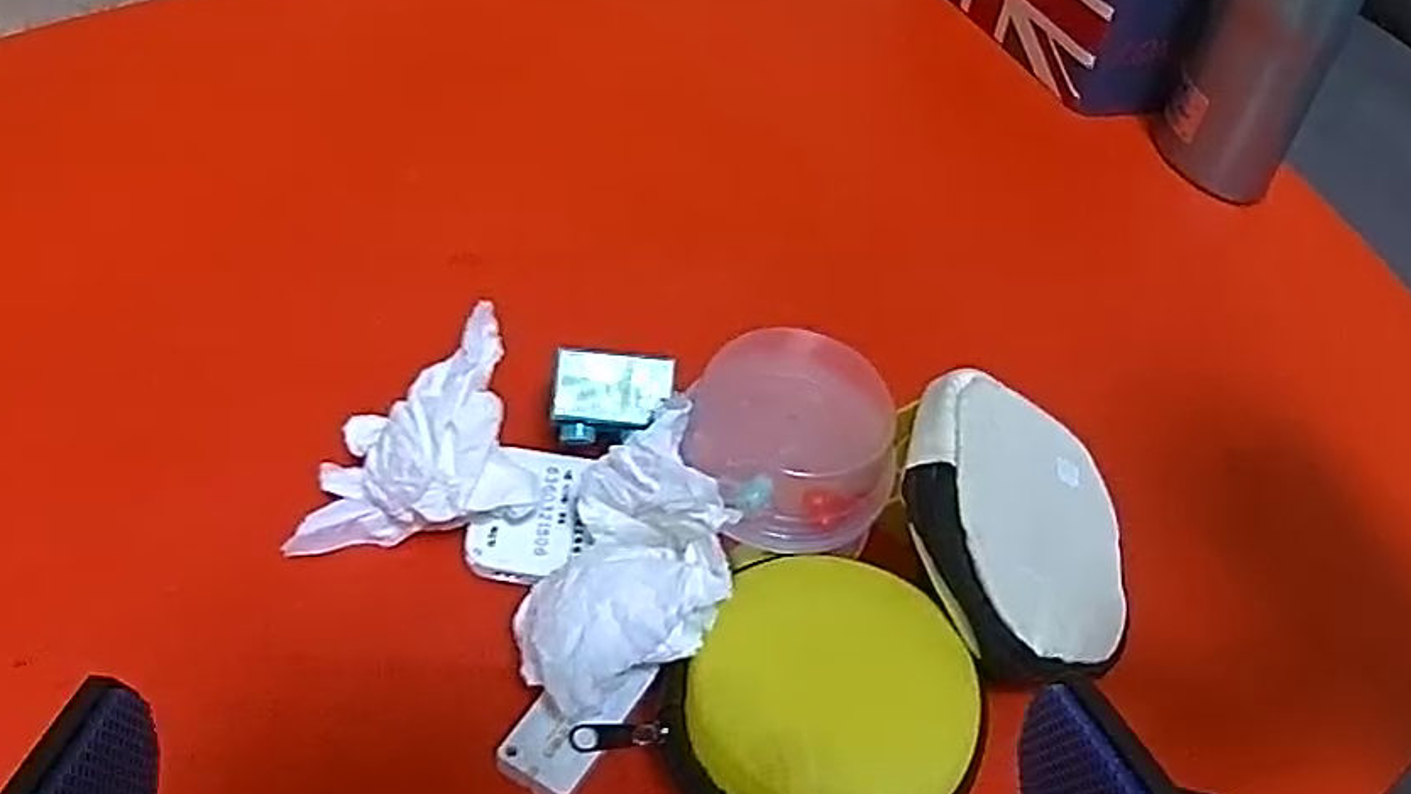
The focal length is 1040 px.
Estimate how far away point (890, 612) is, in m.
0.234
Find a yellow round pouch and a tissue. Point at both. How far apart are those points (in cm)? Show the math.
Yellow round pouch: pixel (826, 711), depth ≈ 21.7 cm
Tissue: pixel (628, 605), depth ≈ 22.4 cm
Difference across the image ≈ 4.9 cm
Depth difference = 22.4 − 21.7 = 0.7 cm
Total distance = √(difference across the image² + depth difference²) = √(4.9² + 0.7²) = 4.9 cm
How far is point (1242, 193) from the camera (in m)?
0.421
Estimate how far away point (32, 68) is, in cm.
41.1
